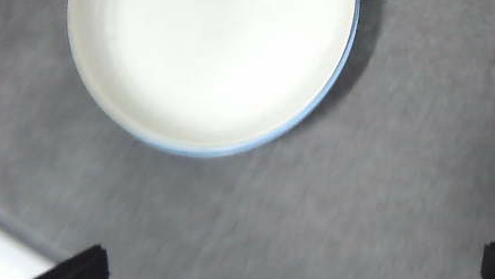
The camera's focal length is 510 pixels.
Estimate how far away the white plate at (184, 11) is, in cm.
36.4
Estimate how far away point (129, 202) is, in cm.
37.2
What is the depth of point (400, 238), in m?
0.320
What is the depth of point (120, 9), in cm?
38.2
